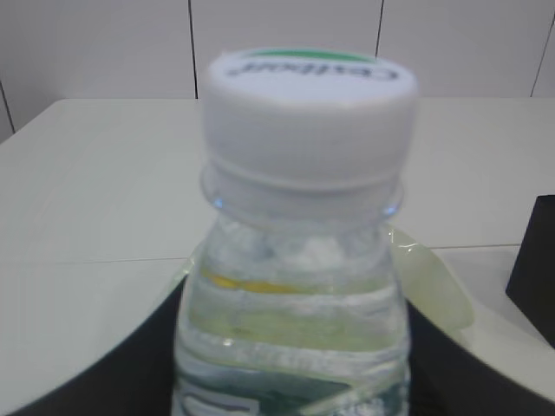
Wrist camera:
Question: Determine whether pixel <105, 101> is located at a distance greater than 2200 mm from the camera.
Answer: no

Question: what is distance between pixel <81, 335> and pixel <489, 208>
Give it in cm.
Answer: about 48.6 cm

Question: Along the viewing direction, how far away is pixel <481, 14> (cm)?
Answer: about 93.5 cm

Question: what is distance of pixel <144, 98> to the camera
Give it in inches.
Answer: about 37.9 in

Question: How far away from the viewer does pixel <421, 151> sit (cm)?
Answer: about 72.3 cm

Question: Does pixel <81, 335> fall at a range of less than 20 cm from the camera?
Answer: no

